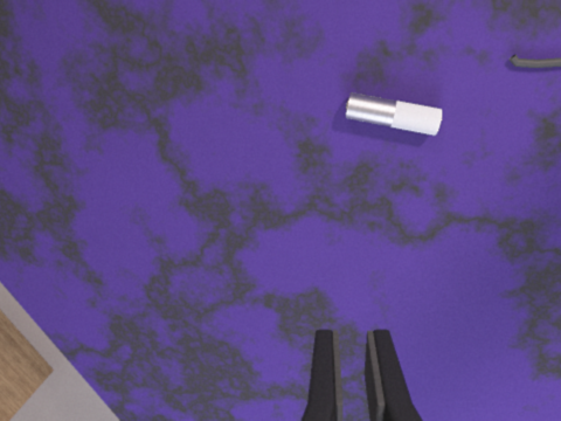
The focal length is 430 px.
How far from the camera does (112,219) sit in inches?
16.09

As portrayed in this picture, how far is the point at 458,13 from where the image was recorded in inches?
10.89

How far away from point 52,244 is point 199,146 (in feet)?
0.642

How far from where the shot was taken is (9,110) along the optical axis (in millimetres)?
380

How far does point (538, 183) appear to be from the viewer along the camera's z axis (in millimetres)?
312

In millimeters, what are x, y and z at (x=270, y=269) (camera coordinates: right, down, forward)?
(-9, 54, 397)

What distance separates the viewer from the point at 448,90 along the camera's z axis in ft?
0.979

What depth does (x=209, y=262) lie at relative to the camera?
408mm

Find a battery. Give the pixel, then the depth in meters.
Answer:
(393, 114), 0.296 meters

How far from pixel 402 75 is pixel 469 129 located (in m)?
0.063

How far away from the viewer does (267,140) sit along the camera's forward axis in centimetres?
34.3

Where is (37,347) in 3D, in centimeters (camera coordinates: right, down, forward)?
(-97.4, 55.3, 180.4)

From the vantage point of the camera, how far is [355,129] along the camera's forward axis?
0.324m

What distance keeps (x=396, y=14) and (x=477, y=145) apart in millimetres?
110
